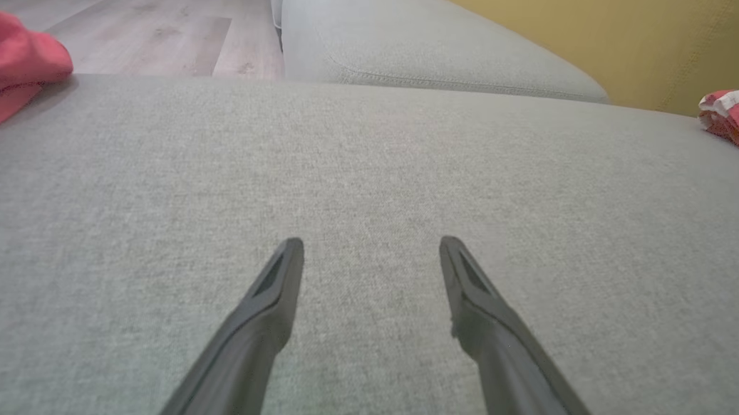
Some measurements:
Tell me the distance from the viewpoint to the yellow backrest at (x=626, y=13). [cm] 68.0 cm
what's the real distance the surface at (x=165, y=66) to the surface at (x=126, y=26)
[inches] 23.5 in
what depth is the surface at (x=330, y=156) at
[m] 0.198 m
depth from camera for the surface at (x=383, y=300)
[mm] 127 mm
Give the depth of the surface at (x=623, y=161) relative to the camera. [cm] 25.4 cm
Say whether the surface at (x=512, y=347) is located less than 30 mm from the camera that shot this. no
